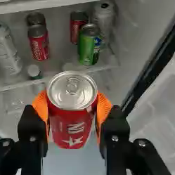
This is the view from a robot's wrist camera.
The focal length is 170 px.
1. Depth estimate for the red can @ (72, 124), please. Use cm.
It's about 18.2 cm away.
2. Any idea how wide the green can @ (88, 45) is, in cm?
It's about 6.4 cm across.
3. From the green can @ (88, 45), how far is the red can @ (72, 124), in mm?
Approximately 305 mm.
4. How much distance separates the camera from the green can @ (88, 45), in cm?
The depth is 45.5 cm.
